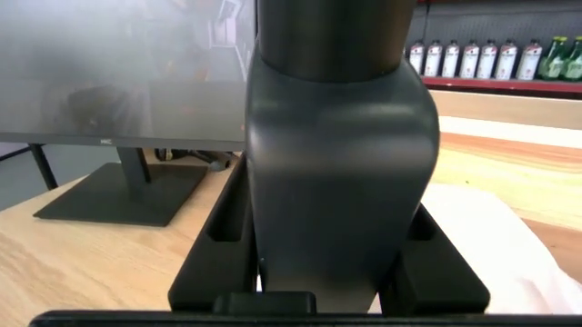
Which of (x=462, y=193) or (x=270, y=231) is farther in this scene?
(x=462, y=193)

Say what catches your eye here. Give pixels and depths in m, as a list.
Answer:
- bench (73, 263): 0.402 m
- scanner (336, 163): 0.054 m

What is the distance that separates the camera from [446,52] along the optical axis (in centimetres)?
162.0

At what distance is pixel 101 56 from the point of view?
1.436 feet

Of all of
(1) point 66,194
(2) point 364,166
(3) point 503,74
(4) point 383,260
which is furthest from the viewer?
(3) point 503,74

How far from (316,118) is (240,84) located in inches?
16.41

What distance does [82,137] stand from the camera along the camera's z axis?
48.8 centimetres

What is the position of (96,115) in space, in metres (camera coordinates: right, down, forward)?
(-0.307, -0.075, 0.473)

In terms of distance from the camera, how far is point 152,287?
0.368 m

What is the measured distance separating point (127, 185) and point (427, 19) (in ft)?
5.549

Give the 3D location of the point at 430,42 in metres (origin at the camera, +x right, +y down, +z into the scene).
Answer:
(0.765, -0.668, 1.662)

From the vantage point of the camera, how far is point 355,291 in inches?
3.44

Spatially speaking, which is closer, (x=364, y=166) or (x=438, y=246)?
(x=364, y=166)

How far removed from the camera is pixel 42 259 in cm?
41.1

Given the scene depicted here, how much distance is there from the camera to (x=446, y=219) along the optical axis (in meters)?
0.304

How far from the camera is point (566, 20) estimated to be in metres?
1.444

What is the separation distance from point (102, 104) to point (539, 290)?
1.913ft

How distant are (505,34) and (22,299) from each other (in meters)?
2.015
